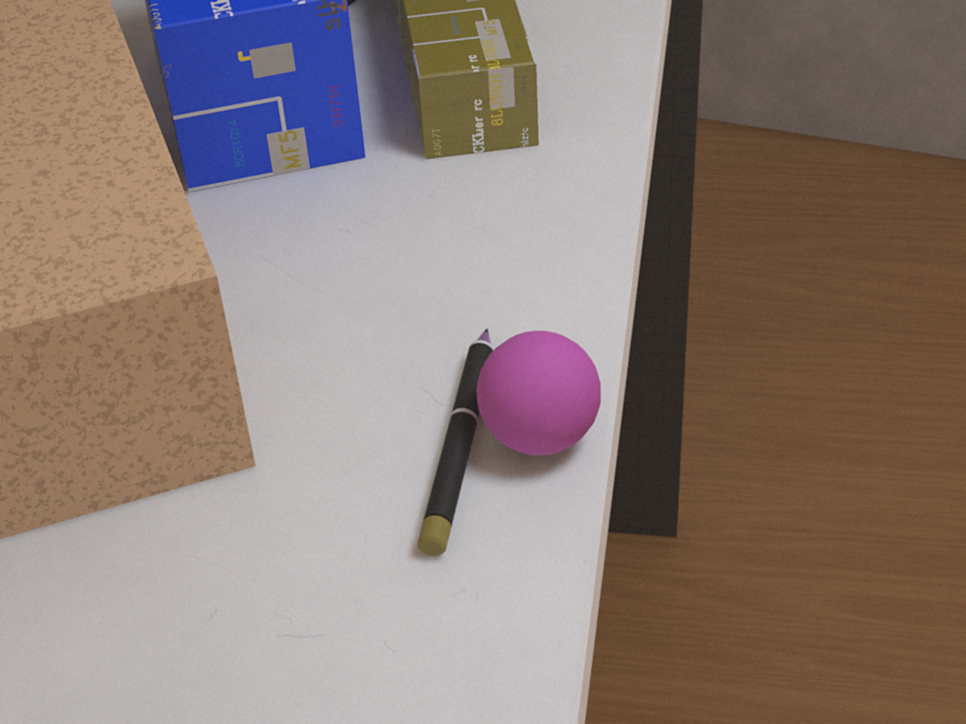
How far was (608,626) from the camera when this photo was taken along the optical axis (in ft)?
4.39

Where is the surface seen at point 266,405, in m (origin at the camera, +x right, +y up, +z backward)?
(-0.074, -0.015, -0.539)

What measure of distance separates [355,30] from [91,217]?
0.882 feet

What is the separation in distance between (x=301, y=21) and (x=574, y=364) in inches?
7.63

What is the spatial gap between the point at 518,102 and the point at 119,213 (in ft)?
0.66

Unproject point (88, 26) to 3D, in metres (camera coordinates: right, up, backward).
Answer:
(-0.143, 0.122, -0.576)

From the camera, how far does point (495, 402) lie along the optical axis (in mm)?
494

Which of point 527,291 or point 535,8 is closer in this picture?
point 527,291

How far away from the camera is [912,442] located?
4.867ft

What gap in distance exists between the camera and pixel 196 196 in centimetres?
63.3

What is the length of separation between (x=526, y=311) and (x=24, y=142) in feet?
0.59

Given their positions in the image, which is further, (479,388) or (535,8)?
(535,8)

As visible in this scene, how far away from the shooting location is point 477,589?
1.554ft

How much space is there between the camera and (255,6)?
59.3 cm

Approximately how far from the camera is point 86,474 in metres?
0.49

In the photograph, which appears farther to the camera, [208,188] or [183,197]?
[208,188]

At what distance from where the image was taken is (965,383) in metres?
1.54
